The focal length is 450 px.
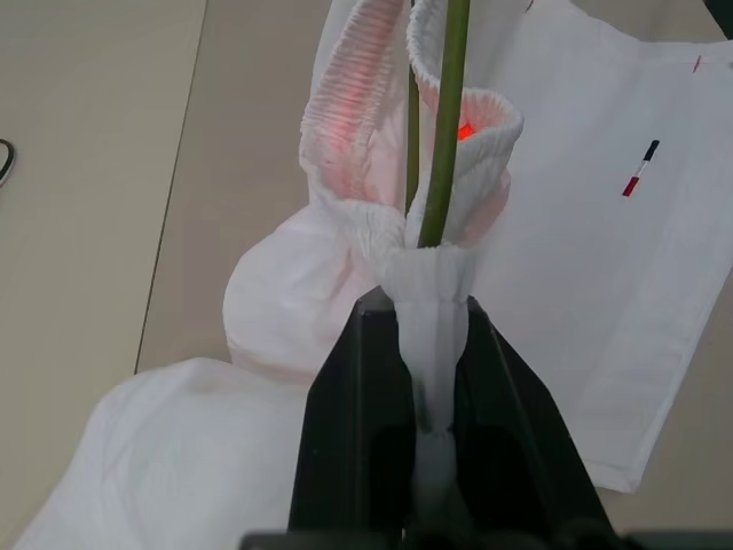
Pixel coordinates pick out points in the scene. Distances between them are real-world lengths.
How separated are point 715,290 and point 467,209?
0.615ft

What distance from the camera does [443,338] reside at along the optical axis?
0.06m

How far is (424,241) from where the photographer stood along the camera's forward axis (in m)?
0.07

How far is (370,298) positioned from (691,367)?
0.19 meters

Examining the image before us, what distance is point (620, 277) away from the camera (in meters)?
0.22

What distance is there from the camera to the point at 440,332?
0.210 ft

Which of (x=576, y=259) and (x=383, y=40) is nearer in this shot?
(x=383, y=40)

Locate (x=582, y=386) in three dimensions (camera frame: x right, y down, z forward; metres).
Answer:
(0.098, 0.050, 0.201)

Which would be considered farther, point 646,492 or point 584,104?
point 584,104

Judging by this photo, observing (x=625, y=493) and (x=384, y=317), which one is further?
(x=625, y=493)

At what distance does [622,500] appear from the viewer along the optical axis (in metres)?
0.18

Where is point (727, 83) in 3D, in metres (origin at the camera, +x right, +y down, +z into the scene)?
(0.203, -0.108, 0.249)

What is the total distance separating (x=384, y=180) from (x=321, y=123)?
0.084 ft

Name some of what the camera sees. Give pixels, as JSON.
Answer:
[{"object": "wire", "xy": [441, 138]}]

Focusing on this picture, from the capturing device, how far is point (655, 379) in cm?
19.3

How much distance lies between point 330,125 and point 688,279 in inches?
7.15

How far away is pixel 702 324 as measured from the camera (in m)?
0.20

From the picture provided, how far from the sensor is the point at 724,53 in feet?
0.85
